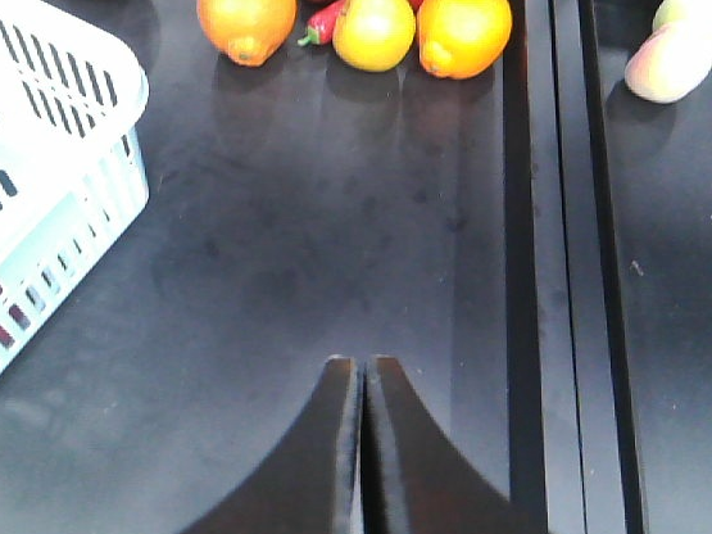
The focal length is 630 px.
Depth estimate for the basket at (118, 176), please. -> 47.6 cm
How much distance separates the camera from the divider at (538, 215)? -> 50.4 cm
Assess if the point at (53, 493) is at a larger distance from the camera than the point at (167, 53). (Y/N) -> N
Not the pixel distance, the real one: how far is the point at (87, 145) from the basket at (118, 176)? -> 7.7 cm
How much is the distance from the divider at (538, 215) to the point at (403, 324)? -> 13.8 cm
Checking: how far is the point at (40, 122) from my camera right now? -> 55.4 cm
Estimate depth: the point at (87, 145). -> 40.0 cm
